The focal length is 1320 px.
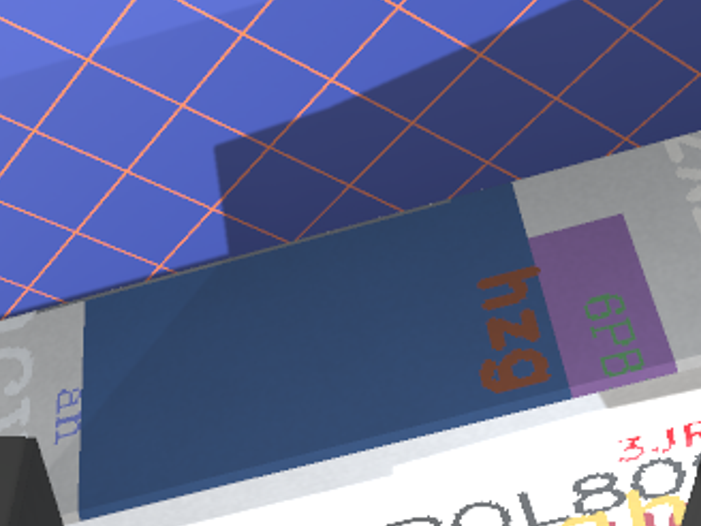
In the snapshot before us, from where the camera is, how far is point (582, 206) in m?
0.143

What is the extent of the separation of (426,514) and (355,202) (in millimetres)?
35

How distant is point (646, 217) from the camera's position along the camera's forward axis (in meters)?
0.140

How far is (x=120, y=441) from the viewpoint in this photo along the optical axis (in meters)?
0.140

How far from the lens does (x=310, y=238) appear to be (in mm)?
151

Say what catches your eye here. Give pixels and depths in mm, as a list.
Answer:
- box [548, 379]: 130 mm

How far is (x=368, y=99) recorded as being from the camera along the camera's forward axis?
0.138 meters

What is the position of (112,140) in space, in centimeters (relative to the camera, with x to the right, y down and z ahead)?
(-2.5, -1.3, 13.8)

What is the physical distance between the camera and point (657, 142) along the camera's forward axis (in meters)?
0.147

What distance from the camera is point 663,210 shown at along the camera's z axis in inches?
5.51

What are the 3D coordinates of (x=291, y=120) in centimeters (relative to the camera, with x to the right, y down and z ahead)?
(-0.6, -1.5, 13.9)

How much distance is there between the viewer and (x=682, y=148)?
0.145m
